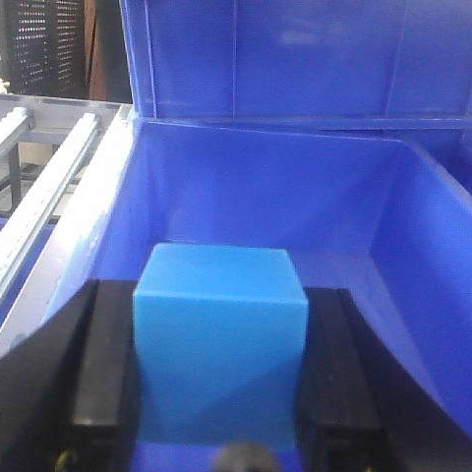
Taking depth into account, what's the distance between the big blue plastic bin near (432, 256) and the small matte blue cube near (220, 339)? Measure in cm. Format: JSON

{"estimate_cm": 47.8}

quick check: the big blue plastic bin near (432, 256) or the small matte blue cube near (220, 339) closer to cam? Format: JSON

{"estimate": "small matte blue cube"}

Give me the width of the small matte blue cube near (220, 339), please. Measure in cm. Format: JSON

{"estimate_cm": 3.3}

